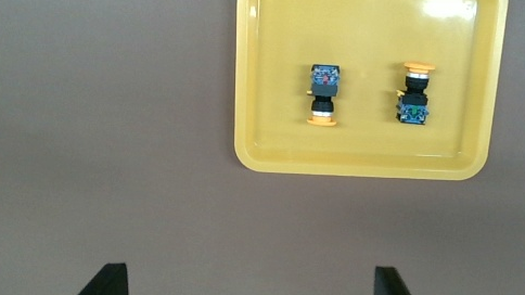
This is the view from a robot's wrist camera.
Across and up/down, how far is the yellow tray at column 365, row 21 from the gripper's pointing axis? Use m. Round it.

You'd move 0.12 m right and 0.15 m up.

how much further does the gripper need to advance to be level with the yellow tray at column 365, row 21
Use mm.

It's 402 mm.

